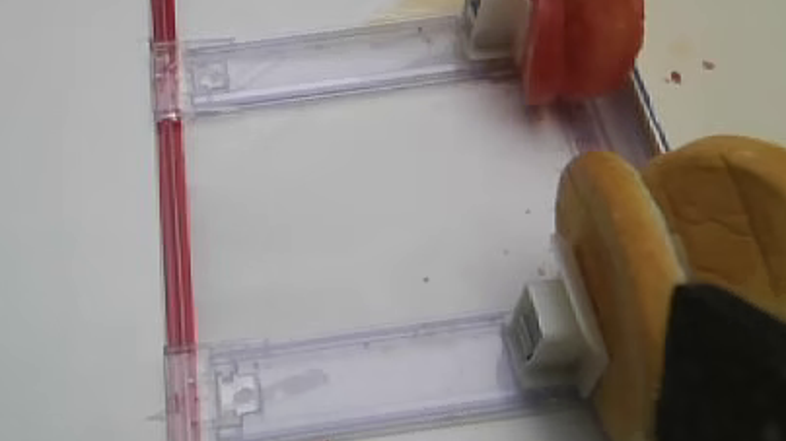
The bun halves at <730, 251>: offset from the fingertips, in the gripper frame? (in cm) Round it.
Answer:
Right by 13 cm, down by 6 cm, forward by 14 cm
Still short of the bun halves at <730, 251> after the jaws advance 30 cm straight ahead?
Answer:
No
